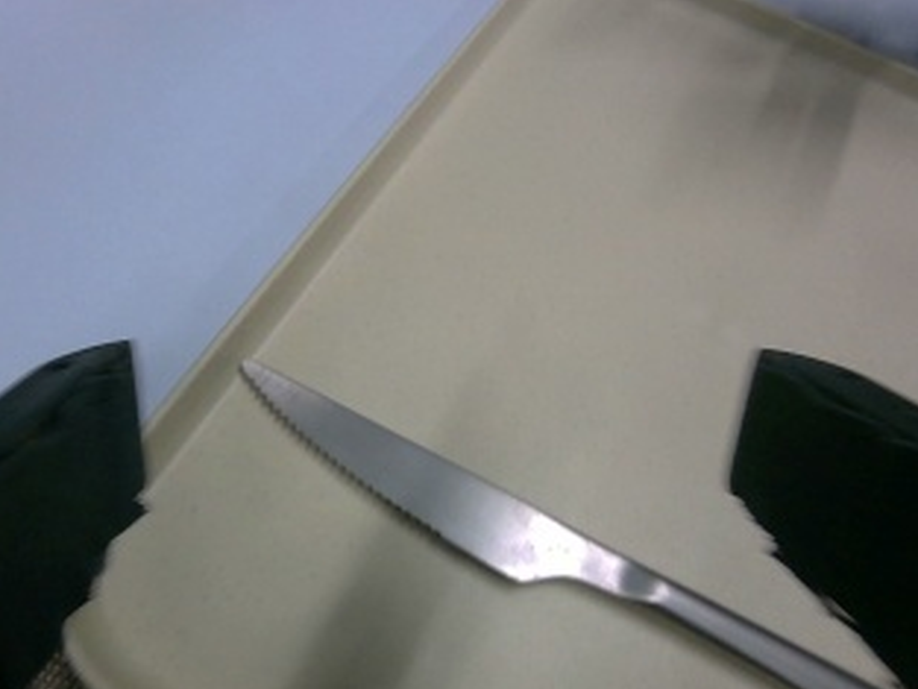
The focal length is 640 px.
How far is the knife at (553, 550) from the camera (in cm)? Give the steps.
Real size ≈ 1.7 cm
Endpoints: (539, 578), (567, 526)
Size in pixels = √((567 - 539)² + (578 - 526)²) = 59 px
Depth = focal length × real size / size in pixels = 640 × 1.7 / 59 = 18.4 cm
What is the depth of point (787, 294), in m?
0.233
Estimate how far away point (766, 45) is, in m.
0.309
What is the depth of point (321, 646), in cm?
15.4
